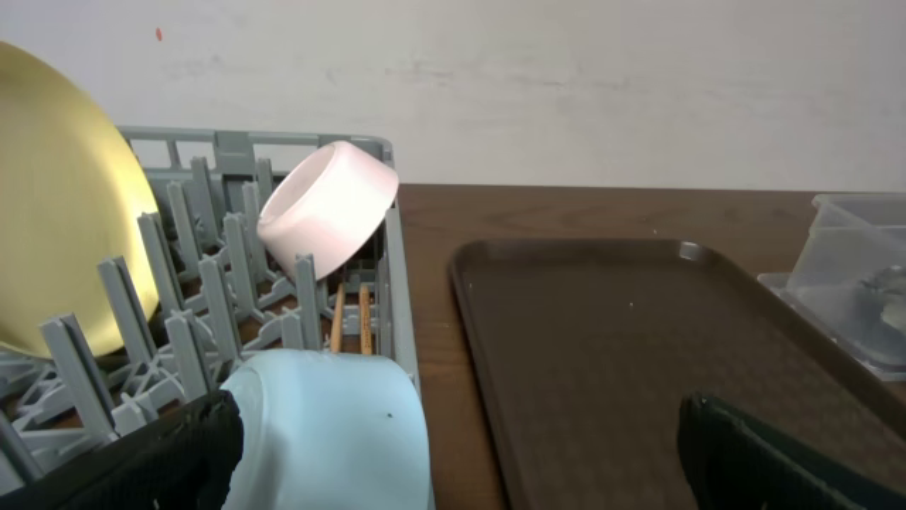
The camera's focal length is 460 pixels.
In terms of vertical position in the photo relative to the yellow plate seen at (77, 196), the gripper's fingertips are further down.
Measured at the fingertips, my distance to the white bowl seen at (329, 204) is 9.6 inches.
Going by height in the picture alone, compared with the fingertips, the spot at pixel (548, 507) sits lower.
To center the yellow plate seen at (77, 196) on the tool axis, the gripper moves 9.9 inches to the left and 1.0 inches down.
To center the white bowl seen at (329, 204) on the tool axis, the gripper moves 3.4 inches to the left and 1.4 inches down.
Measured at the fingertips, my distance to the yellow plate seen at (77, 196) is 13.1 inches.
